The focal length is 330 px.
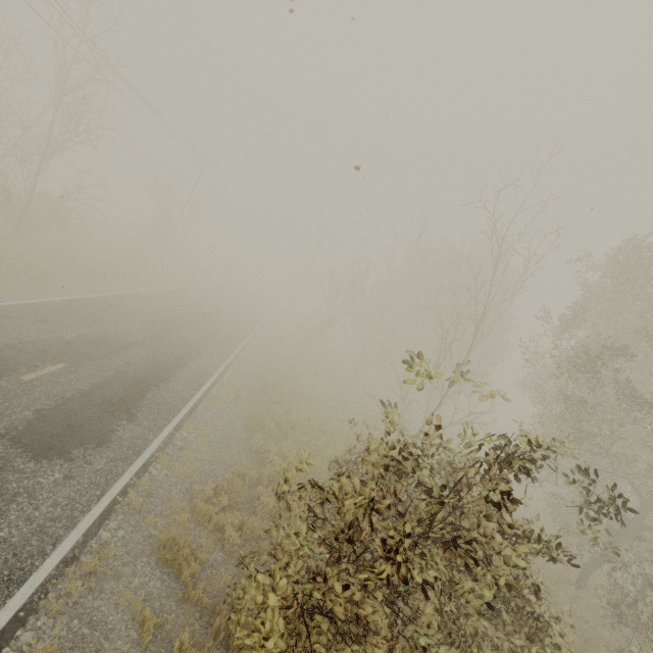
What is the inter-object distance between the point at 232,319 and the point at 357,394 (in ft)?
37.4

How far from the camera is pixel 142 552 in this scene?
616 centimetres

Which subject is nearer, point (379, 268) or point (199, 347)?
point (199, 347)

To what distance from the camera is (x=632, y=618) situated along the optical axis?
10016 mm

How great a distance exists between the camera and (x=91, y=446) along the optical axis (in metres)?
7.54

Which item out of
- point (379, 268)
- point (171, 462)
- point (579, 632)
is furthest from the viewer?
point (379, 268)

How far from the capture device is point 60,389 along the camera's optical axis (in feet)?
28.4

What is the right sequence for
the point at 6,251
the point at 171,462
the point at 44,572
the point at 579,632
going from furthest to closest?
the point at 6,251 > the point at 579,632 > the point at 171,462 > the point at 44,572

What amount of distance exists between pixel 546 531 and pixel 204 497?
1922cm

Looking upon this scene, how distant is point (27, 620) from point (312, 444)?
9695 millimetres

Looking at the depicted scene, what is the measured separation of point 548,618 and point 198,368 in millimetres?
13309

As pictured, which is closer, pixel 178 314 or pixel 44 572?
pixel 44 572

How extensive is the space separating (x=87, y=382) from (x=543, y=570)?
57.1ft

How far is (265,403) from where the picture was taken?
592 inches

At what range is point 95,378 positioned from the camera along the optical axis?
988 cm

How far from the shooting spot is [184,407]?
11.1 metres

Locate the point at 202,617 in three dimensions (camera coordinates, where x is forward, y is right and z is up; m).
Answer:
(5.67, -2.15, -5.06)

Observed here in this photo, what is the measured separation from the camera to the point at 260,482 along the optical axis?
984 cm

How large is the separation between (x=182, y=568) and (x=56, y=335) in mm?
9054

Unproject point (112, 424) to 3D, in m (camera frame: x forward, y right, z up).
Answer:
(8.52, -5.58, -2.57)

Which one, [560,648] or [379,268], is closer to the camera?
[560,648]
